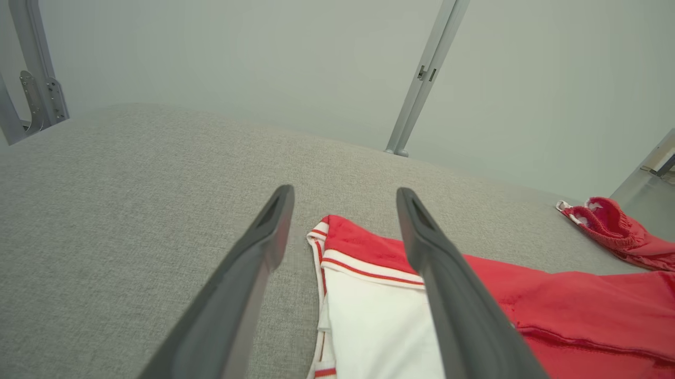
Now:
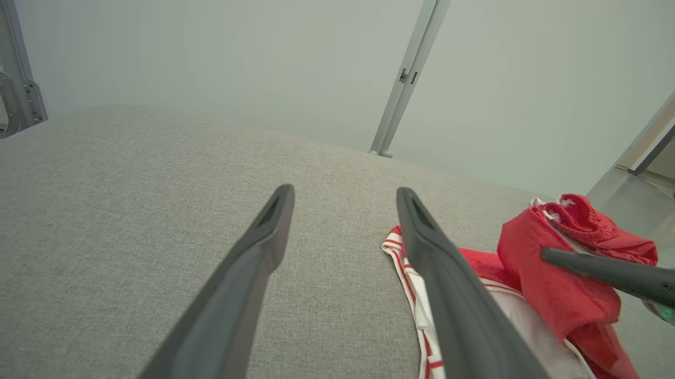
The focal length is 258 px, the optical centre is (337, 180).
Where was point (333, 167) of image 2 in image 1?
[352, 167]
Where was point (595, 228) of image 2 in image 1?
[626, 234]
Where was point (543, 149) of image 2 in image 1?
[565, 149]
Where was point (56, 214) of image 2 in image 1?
[79, 215]
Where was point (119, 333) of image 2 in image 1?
[144, 340]
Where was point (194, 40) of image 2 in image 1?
[211, 38]
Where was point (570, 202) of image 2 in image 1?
[598, 205]
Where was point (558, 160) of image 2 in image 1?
[580, 160]
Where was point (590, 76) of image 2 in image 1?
[617, 73]
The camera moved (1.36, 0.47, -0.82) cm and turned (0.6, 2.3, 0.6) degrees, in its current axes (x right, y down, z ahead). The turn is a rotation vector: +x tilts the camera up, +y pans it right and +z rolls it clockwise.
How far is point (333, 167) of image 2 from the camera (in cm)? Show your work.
Same point in image 1: (352, 167)
Lens distortion: small
Corrected for the turn = (352, 167) rotated by (-0.6, -2.3, -0.6) degrees = (341, 170)
Parallax in x = 341 - 333 = 8 px, too small to triangulate
Estimated depth ≈ 39.0 cm
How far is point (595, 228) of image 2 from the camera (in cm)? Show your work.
Same point in image 1: (626, 234)
Lens distortion: too large to triangulate
Estimated depth ≈ 38.5 cm
